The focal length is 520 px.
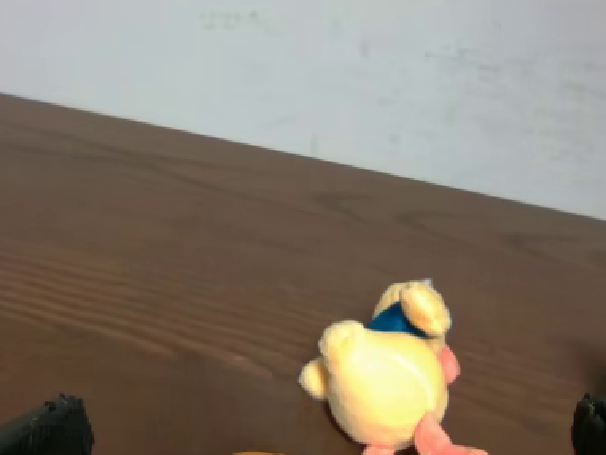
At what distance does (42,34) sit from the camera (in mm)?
593

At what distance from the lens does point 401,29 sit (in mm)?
521

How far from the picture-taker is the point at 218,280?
394 millimetres

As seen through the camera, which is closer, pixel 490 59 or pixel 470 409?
pixel 470 409

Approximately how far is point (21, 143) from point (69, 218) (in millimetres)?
155

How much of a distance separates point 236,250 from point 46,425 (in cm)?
34.7

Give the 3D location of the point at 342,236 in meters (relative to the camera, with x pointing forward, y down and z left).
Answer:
(0.479, 0.008, -0.038)

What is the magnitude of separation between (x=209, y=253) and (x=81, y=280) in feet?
0.317

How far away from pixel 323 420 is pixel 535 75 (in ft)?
1.374

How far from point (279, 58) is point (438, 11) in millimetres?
170

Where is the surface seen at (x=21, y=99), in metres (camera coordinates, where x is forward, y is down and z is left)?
(0.631, -0.152, 0.333)

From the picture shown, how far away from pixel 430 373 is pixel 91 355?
19.9cm

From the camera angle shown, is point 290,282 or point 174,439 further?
point 290,282

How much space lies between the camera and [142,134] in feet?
1.966

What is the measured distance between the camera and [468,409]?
320mm

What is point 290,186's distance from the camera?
54.5 cm

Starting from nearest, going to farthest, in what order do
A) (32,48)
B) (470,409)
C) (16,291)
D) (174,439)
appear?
(174,439), (470,409), (16,291), (32,48)

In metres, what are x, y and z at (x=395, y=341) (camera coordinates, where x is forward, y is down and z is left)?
(0.268, 0.060, -0.049)

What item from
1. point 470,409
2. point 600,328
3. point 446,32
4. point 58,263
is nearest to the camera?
point 470,409

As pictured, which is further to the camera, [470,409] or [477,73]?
[477,73]

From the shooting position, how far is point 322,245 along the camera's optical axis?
0.458 meters

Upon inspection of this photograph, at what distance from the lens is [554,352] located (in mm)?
381

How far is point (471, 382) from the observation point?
0.341 metres
